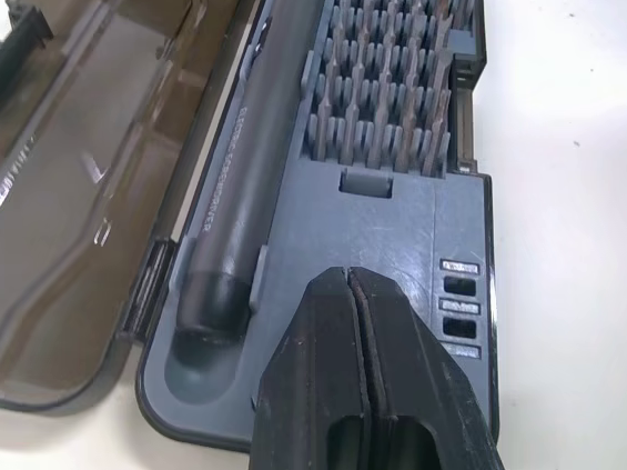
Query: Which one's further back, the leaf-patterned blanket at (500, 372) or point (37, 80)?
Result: can't see any leaf-patterned blanket
